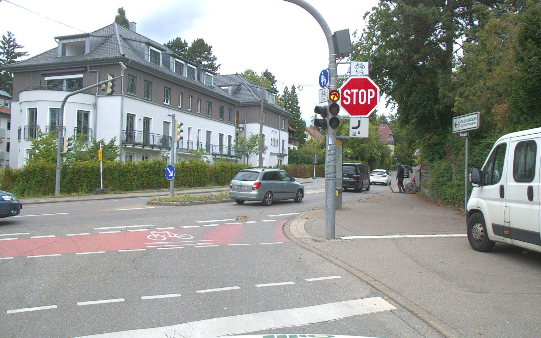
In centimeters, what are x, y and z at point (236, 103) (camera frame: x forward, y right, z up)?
(5438, -459, 720)

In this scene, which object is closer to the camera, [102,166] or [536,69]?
[536,69]

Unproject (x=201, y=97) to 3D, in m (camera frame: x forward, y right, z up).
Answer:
(47.88, -7.69, 6.96)

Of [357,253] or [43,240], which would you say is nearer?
[357,253]

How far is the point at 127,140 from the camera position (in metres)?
36.9

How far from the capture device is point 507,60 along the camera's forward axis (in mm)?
13665

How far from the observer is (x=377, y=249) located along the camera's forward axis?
28.8ft

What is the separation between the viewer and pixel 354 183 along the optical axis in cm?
2979

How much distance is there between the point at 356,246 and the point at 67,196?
71.2 feet

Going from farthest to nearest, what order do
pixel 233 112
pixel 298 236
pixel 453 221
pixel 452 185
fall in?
pixel 233 112
pixel 452 185
pixel 453 221
pixel 298 236

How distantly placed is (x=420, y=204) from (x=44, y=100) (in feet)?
98.0

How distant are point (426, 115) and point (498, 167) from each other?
13.3 m

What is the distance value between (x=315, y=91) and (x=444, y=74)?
12.3 m

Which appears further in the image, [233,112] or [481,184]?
[233,112]

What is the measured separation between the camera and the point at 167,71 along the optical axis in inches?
1669

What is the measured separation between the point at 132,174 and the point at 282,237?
2192 cm

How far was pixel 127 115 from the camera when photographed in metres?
37.0

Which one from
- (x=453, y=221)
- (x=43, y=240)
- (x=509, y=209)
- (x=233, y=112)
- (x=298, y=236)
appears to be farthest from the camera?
(x=233, y=112)

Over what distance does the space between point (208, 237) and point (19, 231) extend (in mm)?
4454

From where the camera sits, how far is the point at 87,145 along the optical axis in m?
34.2

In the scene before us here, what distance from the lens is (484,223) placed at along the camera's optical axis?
8757 millimetres

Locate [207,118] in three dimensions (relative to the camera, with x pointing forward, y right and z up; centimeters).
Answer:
(4897, -722, 493)

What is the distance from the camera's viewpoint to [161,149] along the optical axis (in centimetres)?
3953
